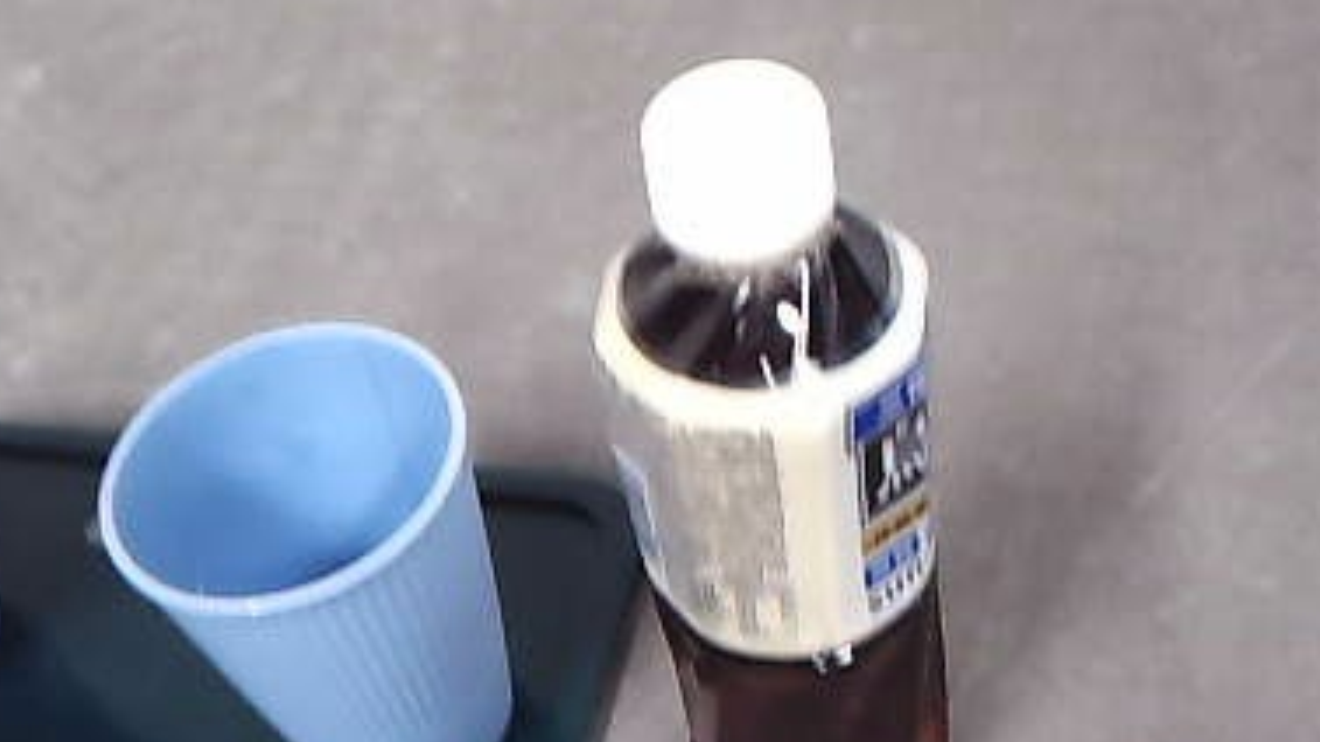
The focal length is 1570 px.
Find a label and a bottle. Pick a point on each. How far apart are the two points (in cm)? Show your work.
Label: at (782, 523), depth ≈ 28.2 cm
Bottle: at (761, 330), depth ≈ 26.2 cm
Gap in the image plane ≈ 3.4 cm
Depth gap = 28.2 − 26.2 = 2.0 cm
Distance = √(gap in the image plane² + depth gap²) = √(3.4² + 2.0²) = 3.9 cm
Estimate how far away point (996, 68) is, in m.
0.57
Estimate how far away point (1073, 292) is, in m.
0.50
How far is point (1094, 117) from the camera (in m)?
0.55
